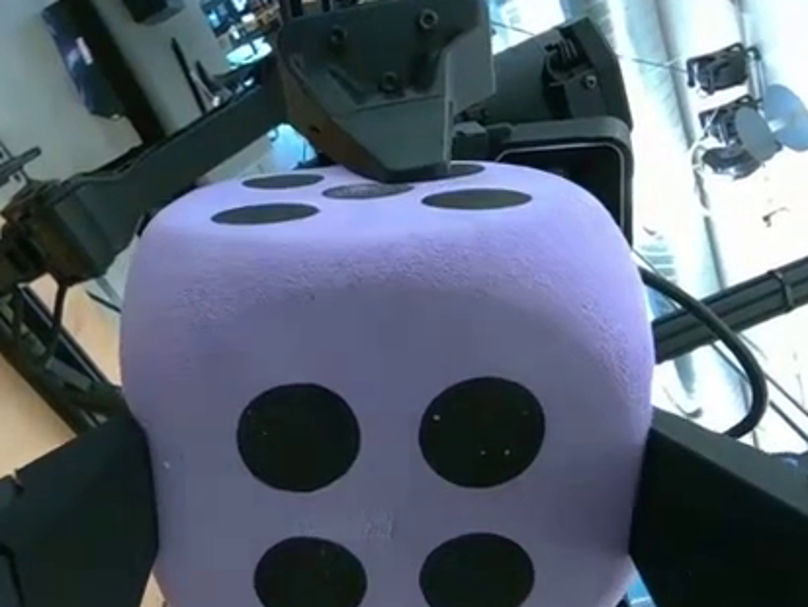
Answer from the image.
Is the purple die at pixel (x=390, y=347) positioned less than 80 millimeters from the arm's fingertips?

yes

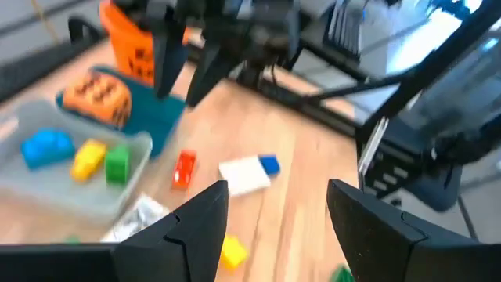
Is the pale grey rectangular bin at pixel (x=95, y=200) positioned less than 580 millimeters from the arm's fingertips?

yes

